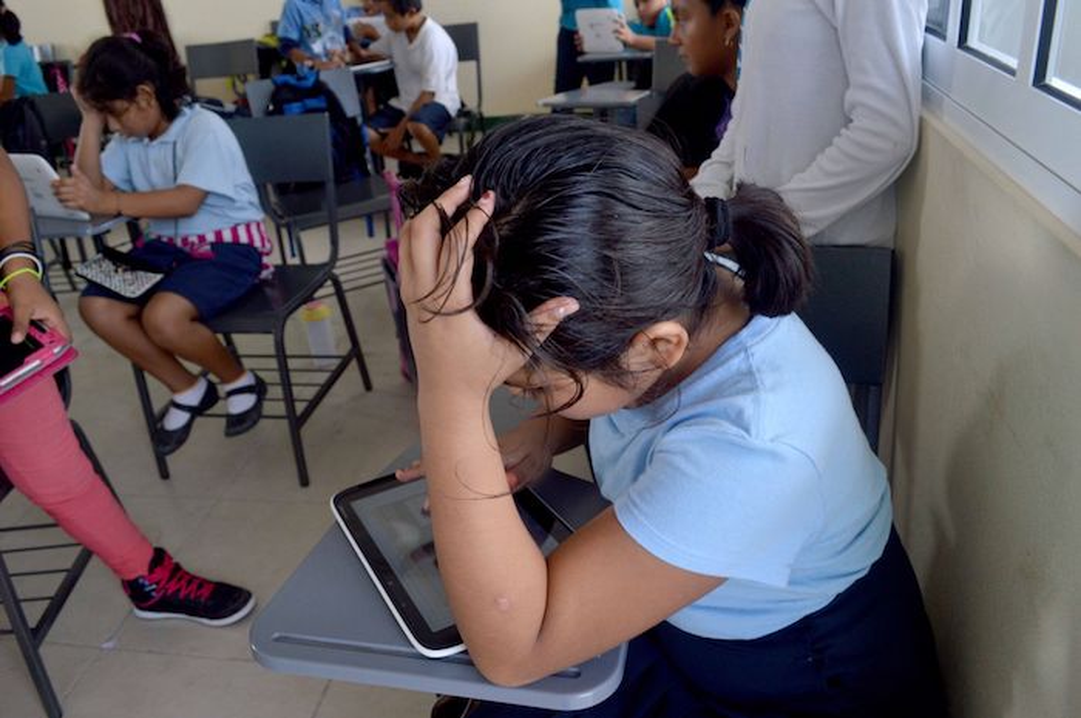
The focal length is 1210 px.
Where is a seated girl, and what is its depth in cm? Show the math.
Pixel: (181, 227)
Endpoints: (128, 36), (227, 434)
Size in pixels = √((227 − 128)² + (434 − 36)²) = 410 px
True size ≈ 88.7 cm
Depth = focal length × true size ÷ size in pixels = 1210 × 88.7 ÷ 410 = 261.8 cm
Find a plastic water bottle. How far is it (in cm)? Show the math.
Pixel: (318, 334)
Endpoints: (312, 301), (326, 368)
Size in pixels = √((326 − 312)² + (368 − 301)²) = 68 px
True size ≈ 17.2 cm
Depth = focal length × true size ÷ size in pixels = 1210 × 17.2 ÷ 68 = 306.1 cm
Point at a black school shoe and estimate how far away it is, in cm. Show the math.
Pixel: (186, 595)
Endpoints: (124, 581), (254, 607)
Size in pixels = √((254 − 124)² + (607 − 581)²) = 133 px
True size ≈ 24.6 cm
Depth = focal length × true size ÷ size in pixels = 1210 × 24.6 ÷ 133 = 223.8 cm
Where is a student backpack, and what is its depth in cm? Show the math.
Pixel: (340, 122)
Endpoints: (283, 74), (369, 175)
Size in pixels = √((369 − 283)² + (175 − 74)²) = 133 px
True size ≈ 40.1 cm
Depth = focal length × true size ÷ size in pixels = 1210 × 40.1 ÷ 133 = 364.8 cm
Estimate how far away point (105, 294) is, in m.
2.605
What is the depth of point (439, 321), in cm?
136.7
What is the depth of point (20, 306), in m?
1.990
